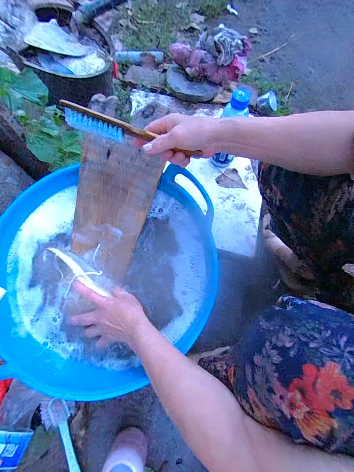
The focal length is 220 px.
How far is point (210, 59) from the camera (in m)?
0.656
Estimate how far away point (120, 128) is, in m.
0.318
